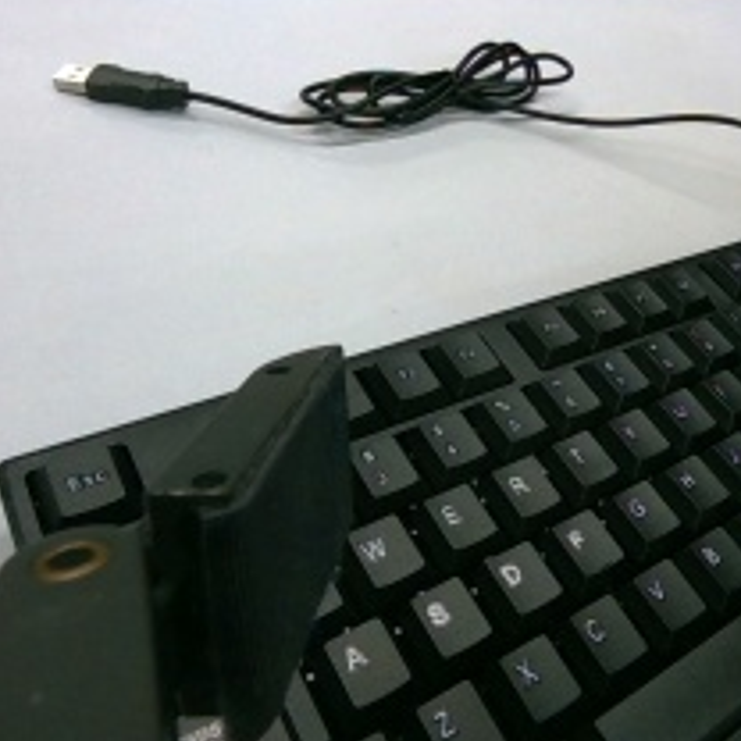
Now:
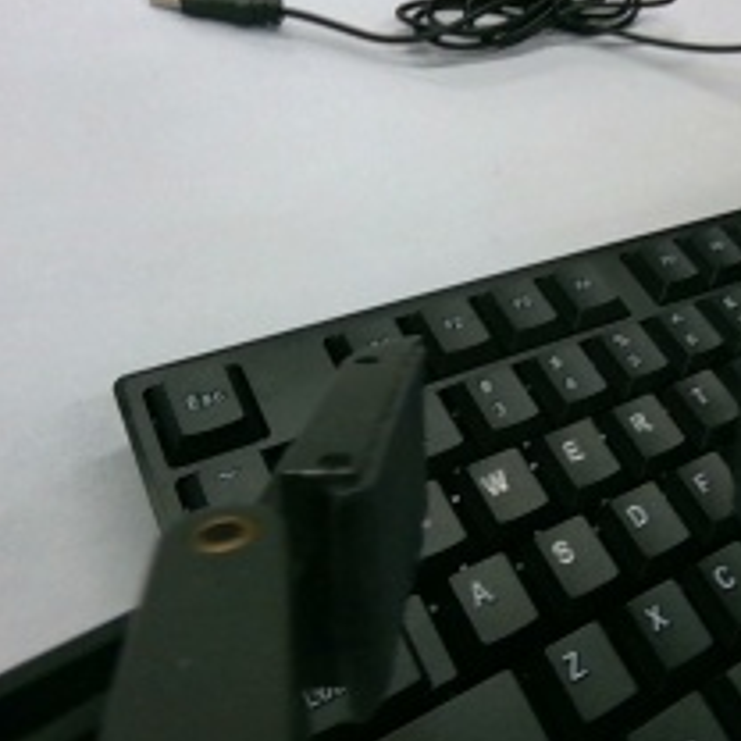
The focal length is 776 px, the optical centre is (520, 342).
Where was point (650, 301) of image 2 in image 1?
[533, 366]
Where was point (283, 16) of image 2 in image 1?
[188, 99]
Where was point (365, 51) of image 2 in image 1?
[269, 132]
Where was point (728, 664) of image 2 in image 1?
[596, 713]
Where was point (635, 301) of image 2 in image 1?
[519, 367]
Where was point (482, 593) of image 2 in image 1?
[356, 657]
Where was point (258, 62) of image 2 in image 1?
[162, 144]
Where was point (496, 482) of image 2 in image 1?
[375, 549]
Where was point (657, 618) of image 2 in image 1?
[527, 672]
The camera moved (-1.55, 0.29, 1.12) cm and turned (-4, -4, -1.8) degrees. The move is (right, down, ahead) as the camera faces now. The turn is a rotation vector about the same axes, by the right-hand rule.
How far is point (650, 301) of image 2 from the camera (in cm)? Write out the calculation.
Same point in image 1: (533, 366)
Lens distortion: small
Without the rotation = (533, 366) rotated by (4, 4, 1.8) degrees = (587, 313)
Shift in x = 587 − 650 = -63 px
Pixels from centre = 587 − 520 = 67 px
Depth = (focal length × move right − pixels from centre × move ahead) ÷ shift = (776 × (-1.55) − 67 × 1.12) ÷ (-63) = (-1202.8 − 75.04) ÷ (-63) = -1277.84 ÷ (-63) = 20.3 cm
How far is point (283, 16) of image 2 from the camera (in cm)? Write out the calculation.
Same point in image 1: (188, 99)
Lens distortion: small
Without the rotation = (188, 99) rotated by (4, 4, 1.8) degrees = (252, 36)
Shift in x = 252 − 283 = -31 px
Pixels from centre = 252 − 520 = -268 px
Depth = (focal length × move right − pixels from centre × move ahead) ÷ shift = (776 × (-1.55) − (-268) × 1.12) ÷ (-31) = (-1202.8 − (-300.16)) ÷ (-31) = -902.64 ÷ (-31) = 29.1 cm
